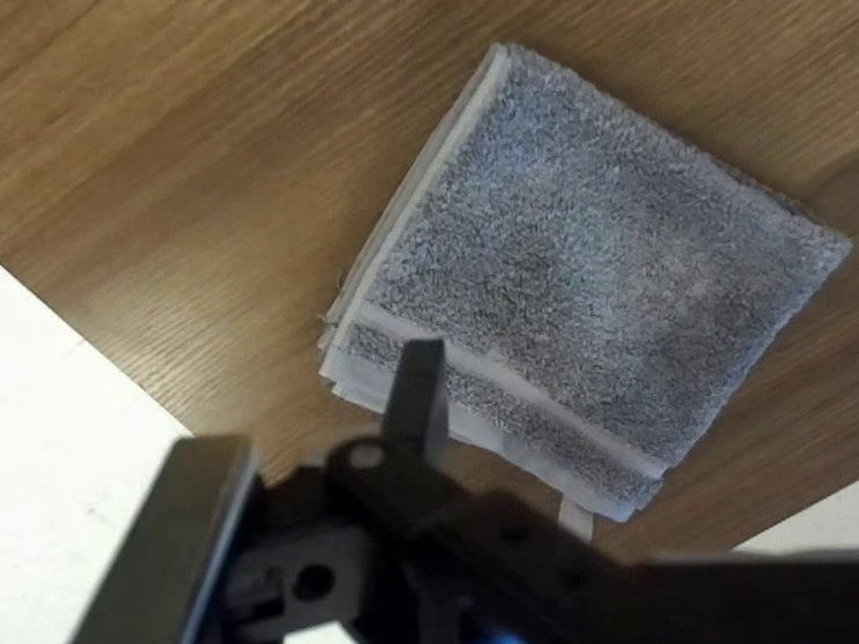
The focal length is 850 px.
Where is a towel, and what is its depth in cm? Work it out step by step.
Position in the image: (605, 268)
Edge pixels: (393, 197), (729, 395)
Size in pixels = √((729 - 393)² + (395 - 197)²) = 390 px
Real size ≈ 16.4 cm
Distance from the camera = focal length · real size / size in pixels = 850 · 16.4 / 390 = 35.7 cm
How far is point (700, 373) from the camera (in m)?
0.361
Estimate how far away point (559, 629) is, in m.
0.077
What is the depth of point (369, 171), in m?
0.342
